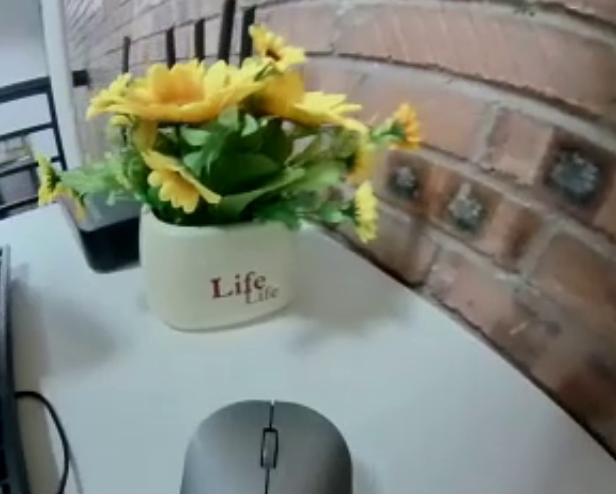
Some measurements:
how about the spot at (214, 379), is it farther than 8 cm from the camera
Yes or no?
yes
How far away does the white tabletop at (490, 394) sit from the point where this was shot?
20.5 cm
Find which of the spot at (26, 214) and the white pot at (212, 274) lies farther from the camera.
the spot at (26, 214)
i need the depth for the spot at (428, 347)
23.9 cm
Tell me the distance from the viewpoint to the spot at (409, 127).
22.7 cm
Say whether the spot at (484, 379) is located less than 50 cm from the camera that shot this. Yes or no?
yes
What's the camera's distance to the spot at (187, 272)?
19.8 cm
